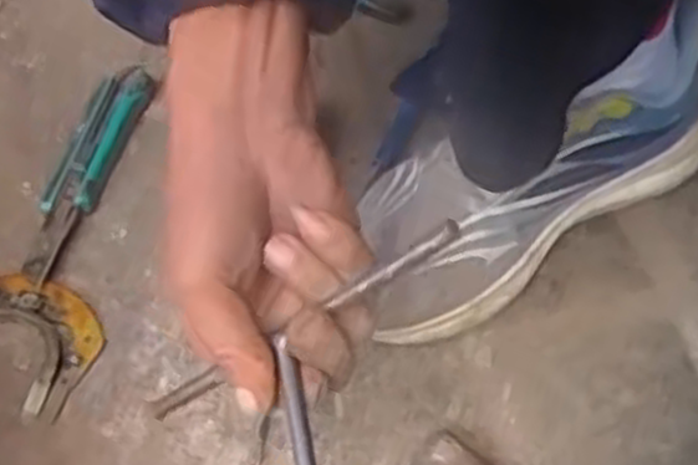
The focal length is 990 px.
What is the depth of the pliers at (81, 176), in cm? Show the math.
Edge pixels: (140, 66), (29, 279)
Physical span across the line of sight ≈ 16.0 cm
Span in pixels = sqrt((140 - 29)^2 + (279 - 66)^2) = 240 px
Depth = focal length * physical span / span in pixels = 990 * 16.0 / 240 = 66.0 cm
